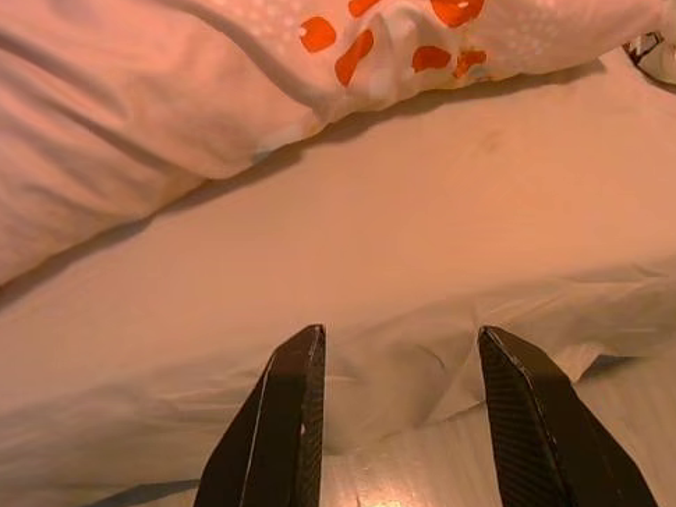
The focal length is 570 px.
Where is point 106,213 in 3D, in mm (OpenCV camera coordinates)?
(-144, -25, 354)

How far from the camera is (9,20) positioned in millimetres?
304

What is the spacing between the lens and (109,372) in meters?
0.38

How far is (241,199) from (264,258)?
50 mm

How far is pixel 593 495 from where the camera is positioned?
0.223 ft

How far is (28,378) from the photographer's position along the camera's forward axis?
371mm

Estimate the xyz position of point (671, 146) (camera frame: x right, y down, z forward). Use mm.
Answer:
(329, -105, 537)

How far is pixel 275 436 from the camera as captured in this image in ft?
0.26

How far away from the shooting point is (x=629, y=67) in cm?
57.8

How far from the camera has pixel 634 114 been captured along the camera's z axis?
54.6 cm

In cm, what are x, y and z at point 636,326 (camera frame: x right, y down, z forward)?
(30.9, 7.6, 55.9)

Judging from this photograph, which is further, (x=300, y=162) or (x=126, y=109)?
(x=300, y=162)

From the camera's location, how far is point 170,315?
389 mm

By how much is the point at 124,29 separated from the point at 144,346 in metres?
0.20

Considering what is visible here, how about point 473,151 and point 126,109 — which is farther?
point 473,151

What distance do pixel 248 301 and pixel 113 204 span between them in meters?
0.11

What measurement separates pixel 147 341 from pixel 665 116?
1.751 ft

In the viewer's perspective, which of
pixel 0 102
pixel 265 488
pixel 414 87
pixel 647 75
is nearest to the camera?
pixel 265 488

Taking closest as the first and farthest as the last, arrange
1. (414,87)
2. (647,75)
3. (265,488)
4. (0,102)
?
(265,488) → (0,102) → (414,87) → (647,75)

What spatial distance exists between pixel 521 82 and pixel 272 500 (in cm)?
52.9

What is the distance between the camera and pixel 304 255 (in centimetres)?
41.4

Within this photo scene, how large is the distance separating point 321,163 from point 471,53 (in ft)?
0.46
